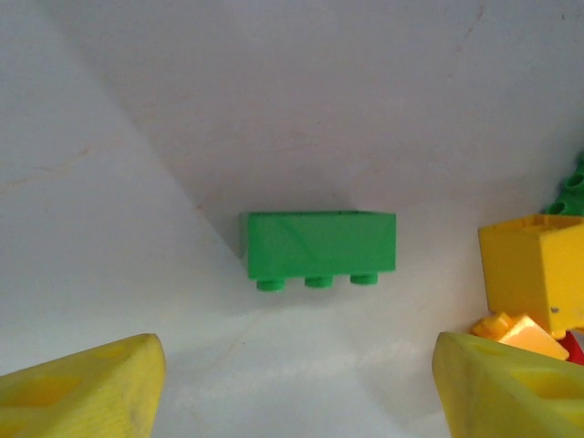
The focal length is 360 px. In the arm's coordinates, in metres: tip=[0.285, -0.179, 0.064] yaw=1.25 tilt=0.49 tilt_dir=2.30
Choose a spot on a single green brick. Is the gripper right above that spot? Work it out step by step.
Single green brick: pixel (319, 245)
Spot straight below the gripper: (267, 306)
Error right in the picture ≈ 0.010 m
Error up in the picture ≈ 0.026 m
Picture right, in the arm's axes = (cos(yaw), sin(yaw)) = (cos(1.25), sin(1.25)) = (0.315, 0.949)
Picture up, in the arm's axes = (-sin(yaw), cos(yaw)) = (-0.949, 0.315)
Move = error right * picture right + error up * picture up = 0.010 * (0.315, 0.949) + 0.026 * (-0.949, 0.315) = (-0.022, 0.018) m
New position = tip + move = (0.285, -0.179) + (-0.022, 0.018) = (0.263, -0.161) m
Length of the move = sqrt((-0.022)^2 + 0.018^2) = 0.028 m
Lined up (within 0.02 m)? 0.028 >= 0.02, so no
